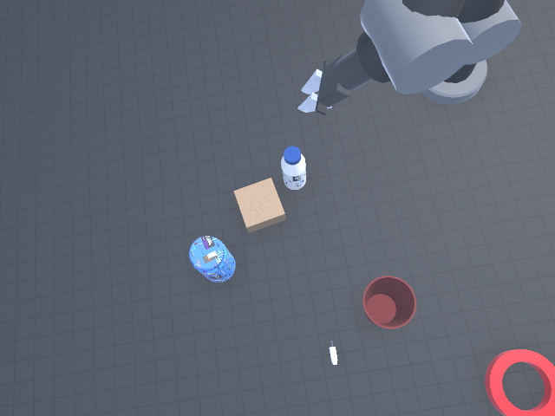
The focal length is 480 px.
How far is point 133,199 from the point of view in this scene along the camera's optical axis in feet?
3.116

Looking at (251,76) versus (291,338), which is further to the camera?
(251,76)

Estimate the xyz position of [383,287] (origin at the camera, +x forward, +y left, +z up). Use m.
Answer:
(0.816, -0.180, -0.134)

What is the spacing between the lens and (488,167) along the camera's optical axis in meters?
0.917

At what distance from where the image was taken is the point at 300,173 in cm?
86.3

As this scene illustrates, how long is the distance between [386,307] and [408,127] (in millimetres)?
357

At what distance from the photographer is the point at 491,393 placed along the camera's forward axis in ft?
2.550

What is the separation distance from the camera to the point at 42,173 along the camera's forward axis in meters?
0.982

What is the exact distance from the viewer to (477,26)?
2.506 feet

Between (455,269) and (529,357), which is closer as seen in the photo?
(529,357)

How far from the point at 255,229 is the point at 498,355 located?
470 millimetres

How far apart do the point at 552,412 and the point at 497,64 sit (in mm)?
656

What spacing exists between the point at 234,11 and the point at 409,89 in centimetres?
57.3

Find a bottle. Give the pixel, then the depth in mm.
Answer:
(293, 168), 842 mm

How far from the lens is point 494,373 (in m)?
0.784

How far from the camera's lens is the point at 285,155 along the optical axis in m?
0.825

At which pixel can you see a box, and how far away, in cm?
[259, 204], 88.7 cm

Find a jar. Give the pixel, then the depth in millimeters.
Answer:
[212, 258], 779 millimeters

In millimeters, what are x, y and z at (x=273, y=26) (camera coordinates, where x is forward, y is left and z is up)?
(1052, 9, 396)

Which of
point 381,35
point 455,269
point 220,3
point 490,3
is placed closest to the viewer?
point 381,35
